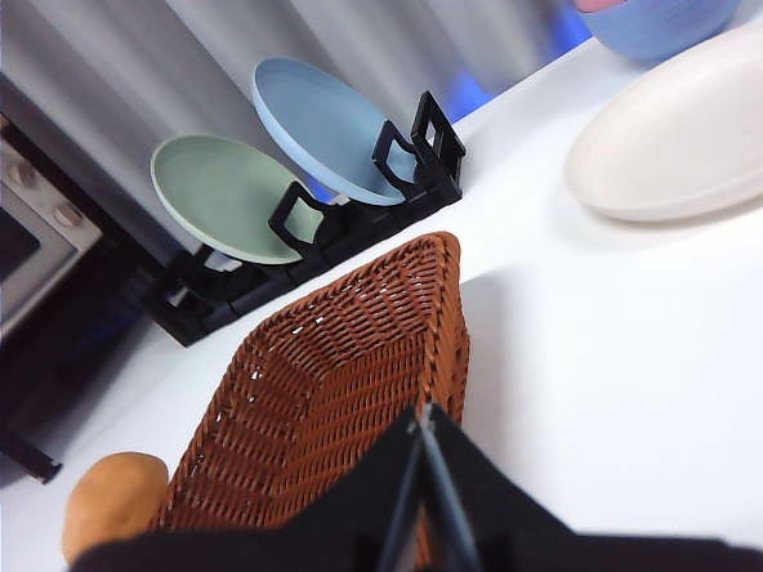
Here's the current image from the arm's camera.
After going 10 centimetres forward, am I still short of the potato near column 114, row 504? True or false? true
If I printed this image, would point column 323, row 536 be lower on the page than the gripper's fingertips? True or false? true
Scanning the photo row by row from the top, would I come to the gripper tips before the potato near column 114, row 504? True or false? true
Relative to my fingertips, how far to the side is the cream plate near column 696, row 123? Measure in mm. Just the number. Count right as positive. +195
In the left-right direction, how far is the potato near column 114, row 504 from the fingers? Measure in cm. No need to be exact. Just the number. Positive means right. -20
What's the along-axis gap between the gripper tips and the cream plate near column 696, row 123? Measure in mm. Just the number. 332
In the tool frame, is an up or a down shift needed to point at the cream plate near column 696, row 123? up
